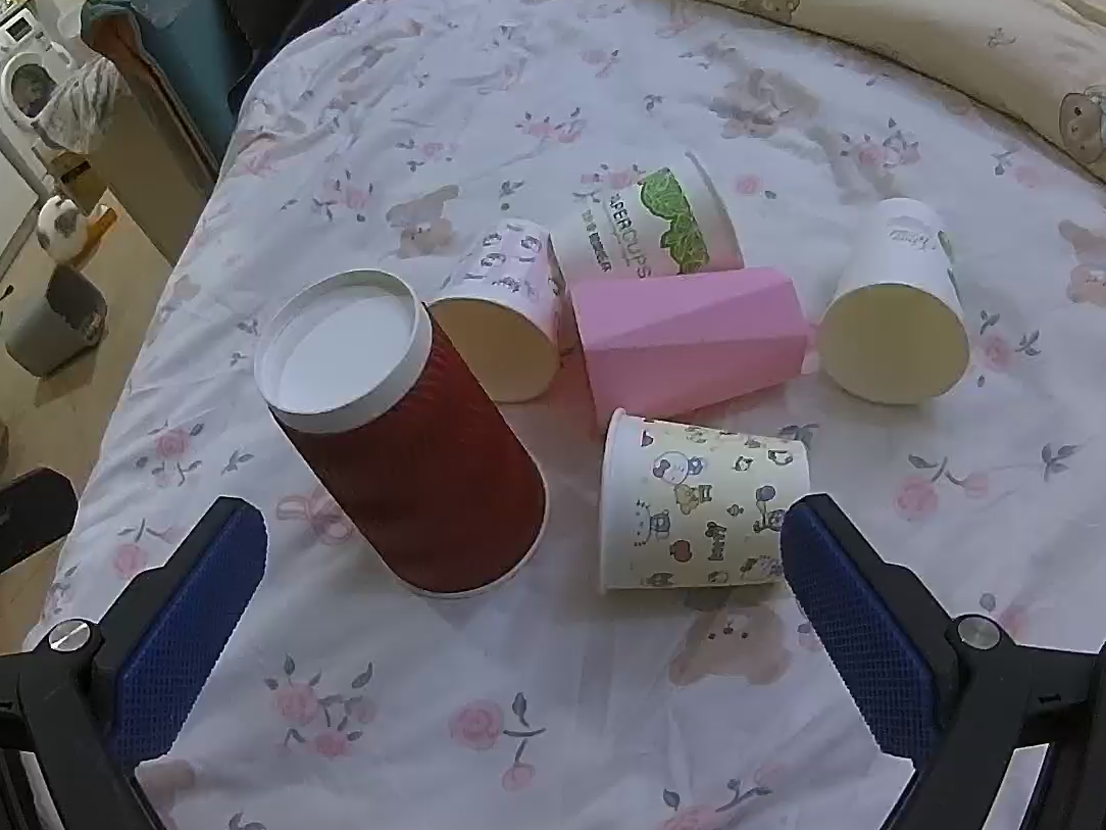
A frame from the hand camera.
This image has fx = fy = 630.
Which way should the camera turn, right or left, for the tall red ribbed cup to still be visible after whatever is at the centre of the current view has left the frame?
left
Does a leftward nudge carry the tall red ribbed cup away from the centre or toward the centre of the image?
away from the centre
